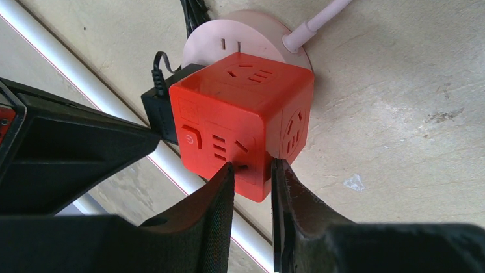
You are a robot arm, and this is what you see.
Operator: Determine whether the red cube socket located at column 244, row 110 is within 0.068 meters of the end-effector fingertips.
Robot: yes
